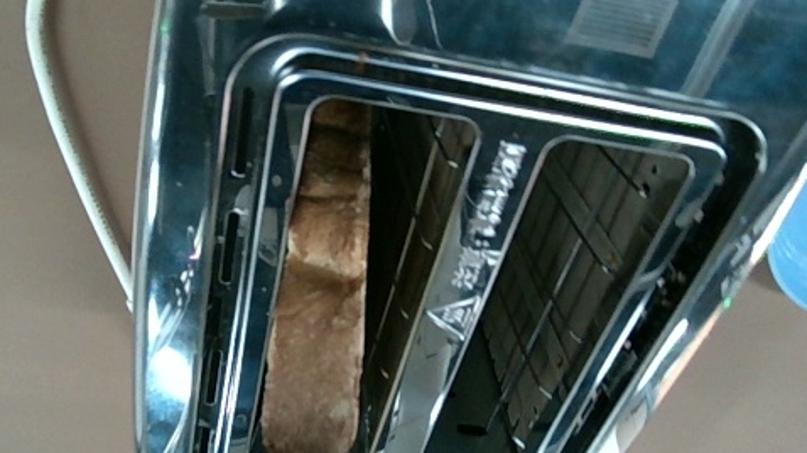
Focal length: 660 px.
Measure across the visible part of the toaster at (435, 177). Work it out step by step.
True size ≈ 15.1 cm
Edge pixels: (142, 151), (785, 209)
Size in pixels = √((785 - 142)² + (209 - 151)²) = 646 px
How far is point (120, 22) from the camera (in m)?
0.30
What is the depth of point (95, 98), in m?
0.32
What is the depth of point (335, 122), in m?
0.16
